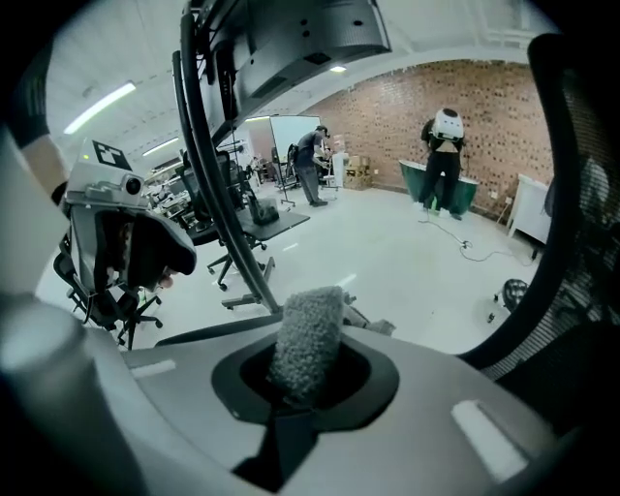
(1) Estimate how far from the lens point 387,250 is. Answer in m.
Solution: 1.32
(2) Is the gap between the camera and point 226,275 smaller than 1 m? (yes/no)
Solution: no
(3) Pick the nearer of point 201,253 and point 211,320.
Solution: point 211,320
